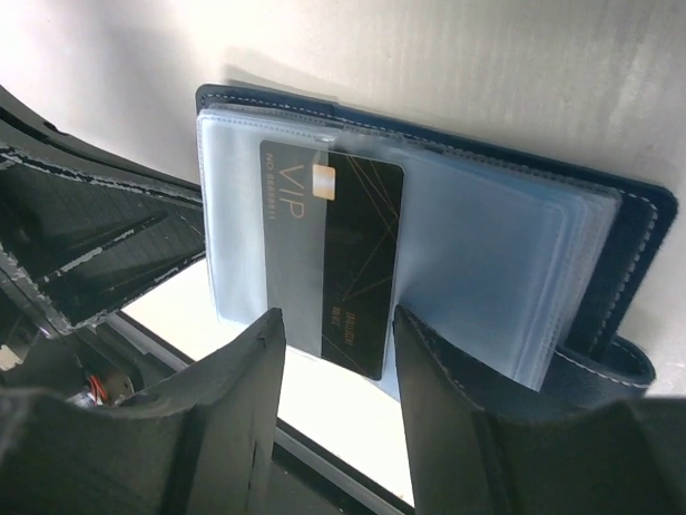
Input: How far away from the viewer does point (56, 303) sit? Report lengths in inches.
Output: 6.2 in
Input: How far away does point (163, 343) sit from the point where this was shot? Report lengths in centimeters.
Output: 30.3 cm
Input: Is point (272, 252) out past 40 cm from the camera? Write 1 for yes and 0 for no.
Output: 0
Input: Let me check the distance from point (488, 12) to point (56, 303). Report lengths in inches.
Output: 6.7 in
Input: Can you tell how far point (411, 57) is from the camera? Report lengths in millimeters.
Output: 130 mm
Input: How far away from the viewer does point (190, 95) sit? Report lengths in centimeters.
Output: 19.3 cm
